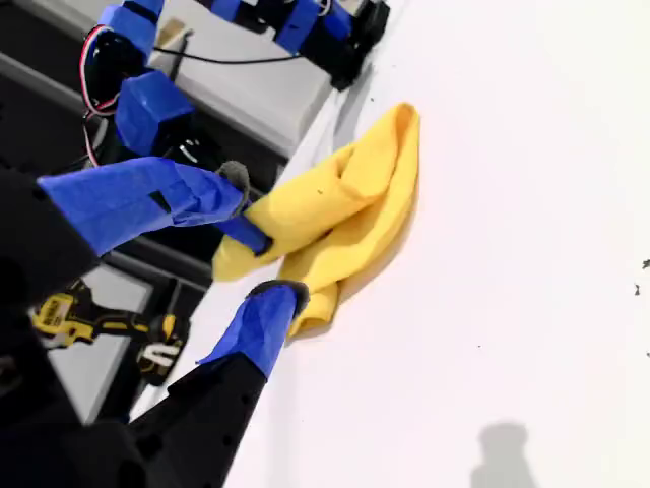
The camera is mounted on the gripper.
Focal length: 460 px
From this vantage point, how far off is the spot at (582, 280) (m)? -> 0.158
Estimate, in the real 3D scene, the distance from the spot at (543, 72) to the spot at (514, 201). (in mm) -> 79
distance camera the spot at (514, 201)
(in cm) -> 20.8
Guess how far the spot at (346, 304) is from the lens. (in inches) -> 12.0
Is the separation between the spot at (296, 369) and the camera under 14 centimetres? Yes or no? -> No
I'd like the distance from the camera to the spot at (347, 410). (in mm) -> 245
